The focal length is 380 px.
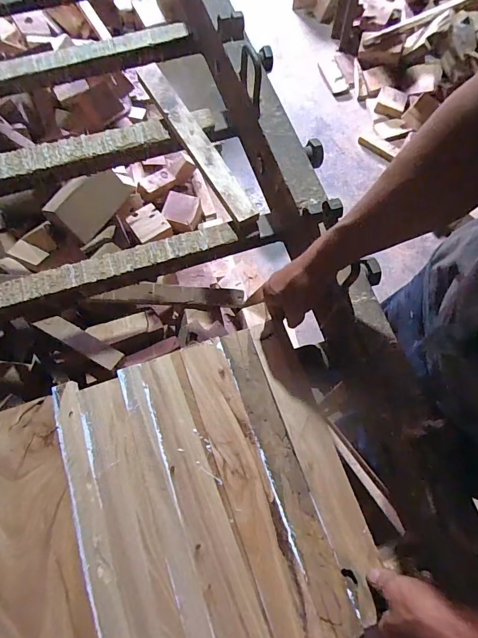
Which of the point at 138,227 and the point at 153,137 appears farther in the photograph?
the point at 138,227

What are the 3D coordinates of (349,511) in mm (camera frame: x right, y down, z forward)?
(143, 247, 485)

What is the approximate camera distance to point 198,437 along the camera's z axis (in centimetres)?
51.6

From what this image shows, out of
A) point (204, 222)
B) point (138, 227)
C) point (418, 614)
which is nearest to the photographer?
point (418, 614)

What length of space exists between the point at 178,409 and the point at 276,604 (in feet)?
0.863

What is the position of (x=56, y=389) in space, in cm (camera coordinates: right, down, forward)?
(-25.8, 9.9, 53.3)

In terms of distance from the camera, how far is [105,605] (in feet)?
1.470

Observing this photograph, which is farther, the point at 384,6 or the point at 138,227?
the point at 384,6

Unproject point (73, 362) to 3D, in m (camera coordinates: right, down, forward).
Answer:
(-0.423, 0.112, 0.961)

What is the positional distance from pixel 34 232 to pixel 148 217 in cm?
35.8

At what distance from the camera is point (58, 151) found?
27.11 inches

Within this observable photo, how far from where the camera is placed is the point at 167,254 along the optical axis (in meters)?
0.628

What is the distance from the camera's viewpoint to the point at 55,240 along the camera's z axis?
120.1cm

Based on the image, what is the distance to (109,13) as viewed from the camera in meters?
1.676

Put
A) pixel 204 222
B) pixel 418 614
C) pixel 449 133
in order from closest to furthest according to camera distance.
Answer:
pixel 449 133 < pixel 418 614 < pixel 204 222

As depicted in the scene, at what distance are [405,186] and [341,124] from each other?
1592 millimetres

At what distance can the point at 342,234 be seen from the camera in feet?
1.387

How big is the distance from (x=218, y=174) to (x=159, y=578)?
1.996ft

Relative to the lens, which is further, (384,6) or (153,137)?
(384,6)

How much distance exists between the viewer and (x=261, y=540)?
0.474 meters

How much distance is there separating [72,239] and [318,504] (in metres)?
1.033

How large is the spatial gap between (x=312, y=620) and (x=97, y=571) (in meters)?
0.265

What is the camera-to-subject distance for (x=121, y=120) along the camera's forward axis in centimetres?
155.6
